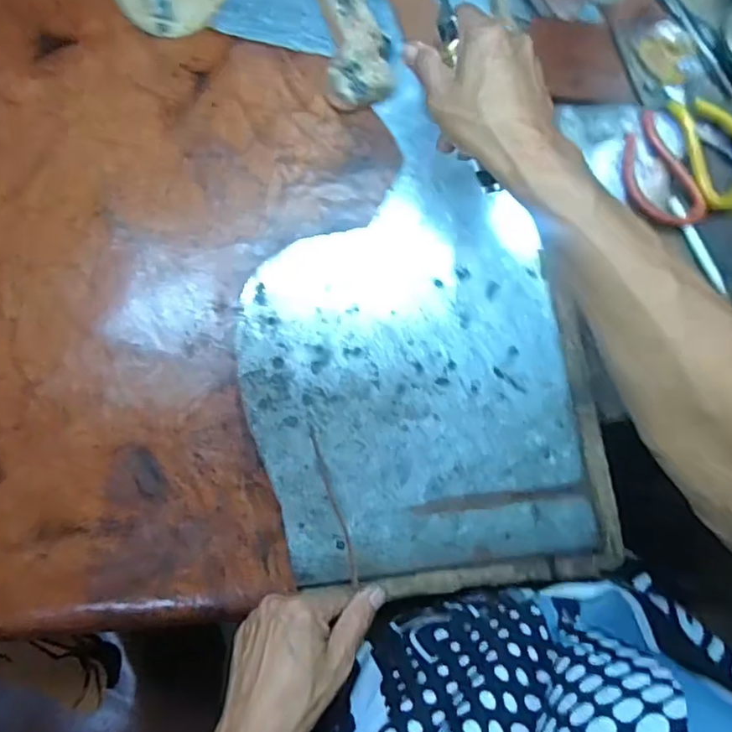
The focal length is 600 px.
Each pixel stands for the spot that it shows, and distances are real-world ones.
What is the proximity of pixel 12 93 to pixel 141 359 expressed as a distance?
0.27 meters

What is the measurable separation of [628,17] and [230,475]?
52.5 centimetres

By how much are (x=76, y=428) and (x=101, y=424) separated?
24 mm

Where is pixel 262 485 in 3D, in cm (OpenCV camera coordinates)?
(-8.8, 10.0, 50.4)

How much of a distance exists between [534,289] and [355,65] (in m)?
0.24

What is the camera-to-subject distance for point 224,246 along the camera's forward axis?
0.52 metres

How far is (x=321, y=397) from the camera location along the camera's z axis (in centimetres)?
51.1

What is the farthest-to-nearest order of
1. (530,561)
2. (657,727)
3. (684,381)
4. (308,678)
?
(530,561), (308,678), (684,381), (657,727)

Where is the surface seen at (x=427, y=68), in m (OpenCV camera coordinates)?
(0.041, -0.207, 0.416)

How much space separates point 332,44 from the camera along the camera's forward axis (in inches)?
20.33

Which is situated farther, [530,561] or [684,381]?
[530,561]

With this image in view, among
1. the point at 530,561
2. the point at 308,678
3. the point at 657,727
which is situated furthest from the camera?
the point at 530,561

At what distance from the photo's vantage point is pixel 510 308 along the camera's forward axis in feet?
1.66

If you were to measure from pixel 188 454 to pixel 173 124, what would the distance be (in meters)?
0.29

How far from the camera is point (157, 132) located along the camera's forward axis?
1.701 ft

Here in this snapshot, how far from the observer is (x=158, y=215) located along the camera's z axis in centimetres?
51.3

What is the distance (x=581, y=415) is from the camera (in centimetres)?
49.8

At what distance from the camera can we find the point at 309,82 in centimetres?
51.6

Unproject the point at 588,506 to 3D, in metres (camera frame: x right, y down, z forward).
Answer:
(0.174, 0.110, 0.493)

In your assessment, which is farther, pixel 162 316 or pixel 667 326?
pixel 162 316

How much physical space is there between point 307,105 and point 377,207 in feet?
0.36

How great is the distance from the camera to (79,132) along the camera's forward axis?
0.51 metres
